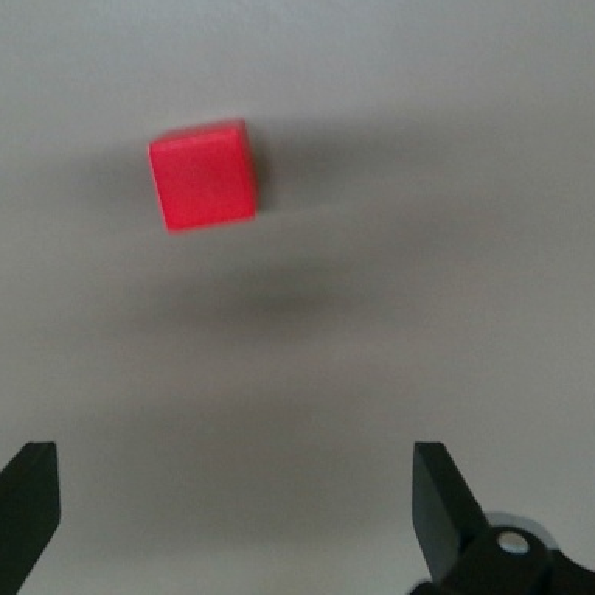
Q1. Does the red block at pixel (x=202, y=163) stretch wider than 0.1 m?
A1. Nope

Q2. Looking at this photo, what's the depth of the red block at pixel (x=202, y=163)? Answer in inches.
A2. 12.1

